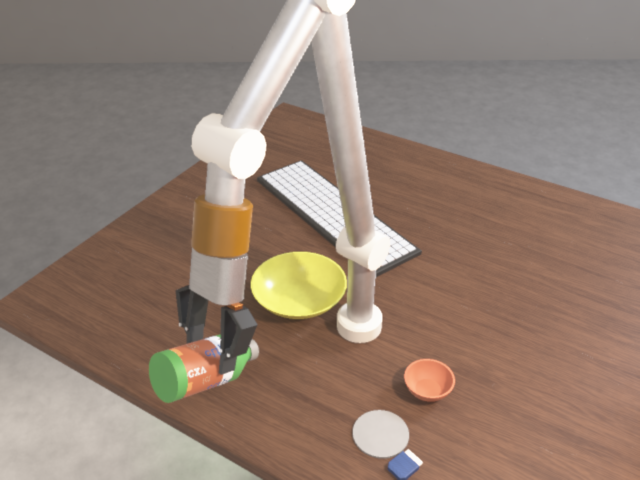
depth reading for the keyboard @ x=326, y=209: 1.55 meters
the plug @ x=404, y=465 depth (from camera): 1.05 meters
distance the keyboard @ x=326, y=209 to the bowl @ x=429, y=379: 0.50 meters
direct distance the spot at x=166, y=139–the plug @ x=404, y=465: 2.61 meters
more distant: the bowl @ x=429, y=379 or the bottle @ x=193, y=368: the bowl
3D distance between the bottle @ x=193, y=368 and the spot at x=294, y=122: 1.11 meters
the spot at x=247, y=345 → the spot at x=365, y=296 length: 0.35 meters
